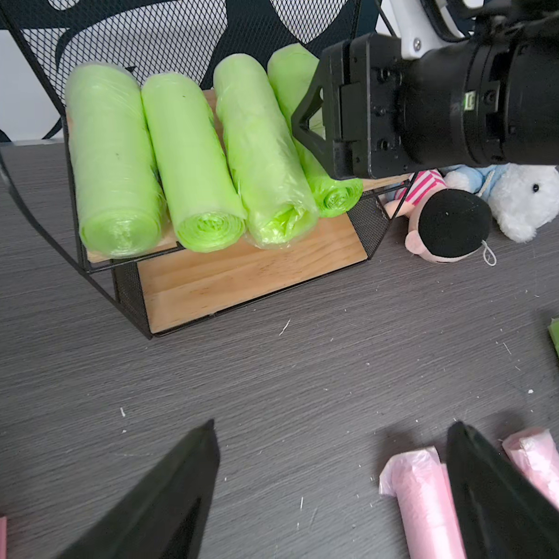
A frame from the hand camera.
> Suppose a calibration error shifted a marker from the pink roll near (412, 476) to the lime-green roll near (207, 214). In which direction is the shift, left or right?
left
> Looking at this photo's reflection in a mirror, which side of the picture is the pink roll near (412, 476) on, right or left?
left
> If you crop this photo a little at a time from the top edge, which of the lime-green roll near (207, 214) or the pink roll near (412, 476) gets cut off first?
the lime-green roll
